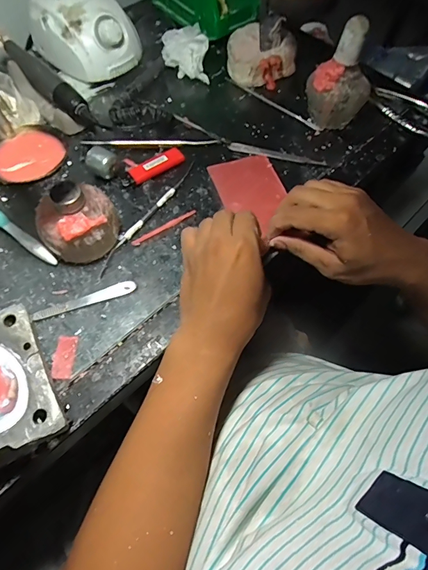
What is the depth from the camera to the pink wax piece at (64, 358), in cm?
35.2
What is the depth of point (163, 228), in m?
0.427
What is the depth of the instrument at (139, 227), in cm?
43.4
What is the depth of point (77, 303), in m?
0.377
